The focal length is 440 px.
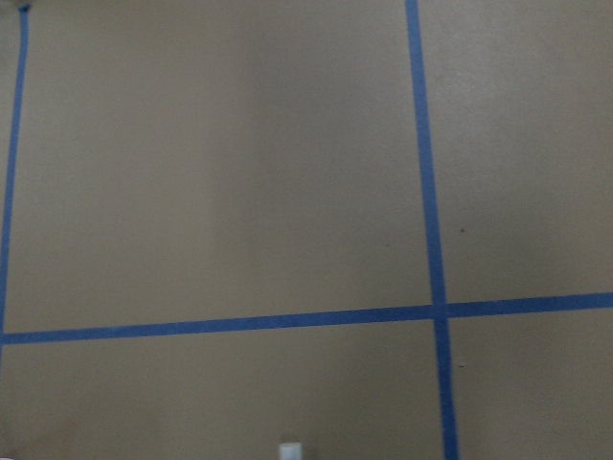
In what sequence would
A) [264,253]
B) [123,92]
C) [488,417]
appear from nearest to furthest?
[488,417] → [264,253] → [123,92]

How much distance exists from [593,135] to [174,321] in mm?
353

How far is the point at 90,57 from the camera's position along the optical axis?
448 mm

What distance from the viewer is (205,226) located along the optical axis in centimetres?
38.0

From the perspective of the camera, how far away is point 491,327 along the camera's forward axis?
12.21 inches

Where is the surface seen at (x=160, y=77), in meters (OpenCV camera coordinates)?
(-0.139, -0.144, 0.421)

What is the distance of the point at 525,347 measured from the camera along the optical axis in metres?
0.303

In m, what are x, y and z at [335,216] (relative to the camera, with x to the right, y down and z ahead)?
(0.023, -0.010, 0.353)

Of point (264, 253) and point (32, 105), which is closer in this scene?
point (264, 253)

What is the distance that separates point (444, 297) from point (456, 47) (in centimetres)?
19.9

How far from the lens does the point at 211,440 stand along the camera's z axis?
345 millimetres

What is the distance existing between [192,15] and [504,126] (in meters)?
0.304

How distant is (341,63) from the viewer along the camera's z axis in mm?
377

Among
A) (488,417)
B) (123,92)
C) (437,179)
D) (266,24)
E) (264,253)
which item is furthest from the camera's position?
(123,92)

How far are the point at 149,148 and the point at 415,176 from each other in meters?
0.241

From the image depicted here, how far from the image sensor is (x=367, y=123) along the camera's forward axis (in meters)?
0.361

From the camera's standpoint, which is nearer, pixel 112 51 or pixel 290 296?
pixel 290 296

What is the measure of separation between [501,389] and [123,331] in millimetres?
303

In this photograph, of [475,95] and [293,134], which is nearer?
[475,95]

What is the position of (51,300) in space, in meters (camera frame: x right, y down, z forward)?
(-0.235, 0.066, 0.405)

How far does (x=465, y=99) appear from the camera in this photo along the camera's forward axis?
1.131ft

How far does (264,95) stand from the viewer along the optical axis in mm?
389

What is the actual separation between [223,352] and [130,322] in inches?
3.57
